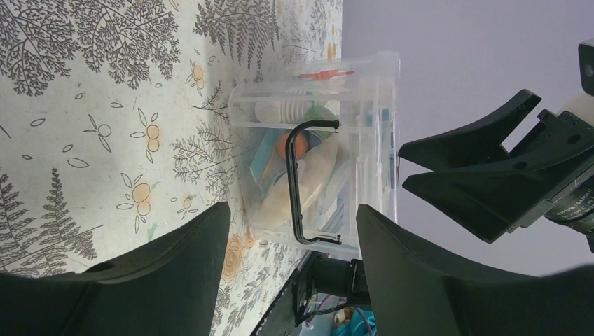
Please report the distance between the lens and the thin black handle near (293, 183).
~9 in.
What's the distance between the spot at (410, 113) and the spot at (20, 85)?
~28 in.
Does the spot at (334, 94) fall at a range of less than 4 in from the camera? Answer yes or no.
No.
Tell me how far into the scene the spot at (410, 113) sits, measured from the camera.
~28 in.
